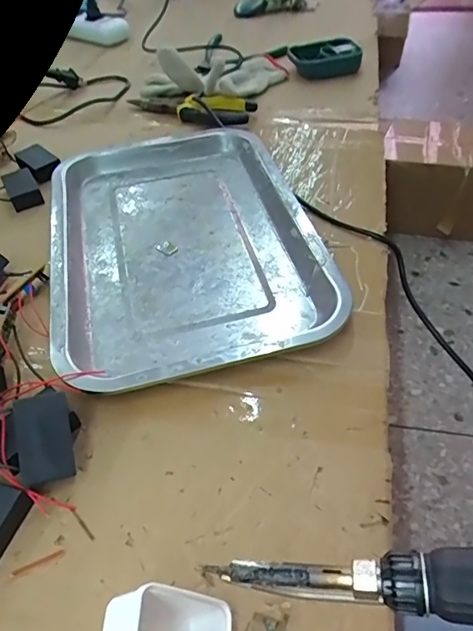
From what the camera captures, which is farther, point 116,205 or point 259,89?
point 259,89

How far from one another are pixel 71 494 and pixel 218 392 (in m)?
0.11

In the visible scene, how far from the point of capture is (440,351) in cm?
130.7

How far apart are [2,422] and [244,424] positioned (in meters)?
0.14

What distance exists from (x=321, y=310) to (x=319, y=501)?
0.14 metres

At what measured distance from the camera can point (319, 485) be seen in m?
0.27

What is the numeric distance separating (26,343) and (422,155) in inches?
58.34

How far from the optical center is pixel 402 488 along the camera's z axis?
1071 mm

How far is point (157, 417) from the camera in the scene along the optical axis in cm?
30.7

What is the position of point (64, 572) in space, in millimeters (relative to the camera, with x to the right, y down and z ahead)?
(-89, 132, 248)

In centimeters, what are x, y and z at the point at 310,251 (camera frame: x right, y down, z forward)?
(5.8, -5.0, 38.0)

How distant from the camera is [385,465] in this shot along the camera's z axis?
0.907 feet

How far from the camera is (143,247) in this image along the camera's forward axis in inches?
16.38

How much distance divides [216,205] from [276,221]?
6.8 cm

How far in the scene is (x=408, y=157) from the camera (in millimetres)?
1555

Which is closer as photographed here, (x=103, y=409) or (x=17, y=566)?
(x=17, y=566)

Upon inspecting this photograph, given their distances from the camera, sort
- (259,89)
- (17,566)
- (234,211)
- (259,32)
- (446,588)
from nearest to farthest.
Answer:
(446,588), (17,566), (234,211), (259,89), (259,32)

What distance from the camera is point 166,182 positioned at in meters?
0.49

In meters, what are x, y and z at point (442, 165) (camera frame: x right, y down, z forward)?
(0.637, -0.464, 1.487)

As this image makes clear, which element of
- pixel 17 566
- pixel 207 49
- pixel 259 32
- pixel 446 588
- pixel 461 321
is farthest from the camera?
pixel 461 321

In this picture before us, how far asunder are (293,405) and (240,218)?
0.20 meters

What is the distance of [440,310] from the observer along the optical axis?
4.704ft

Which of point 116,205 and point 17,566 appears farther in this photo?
point 116,205
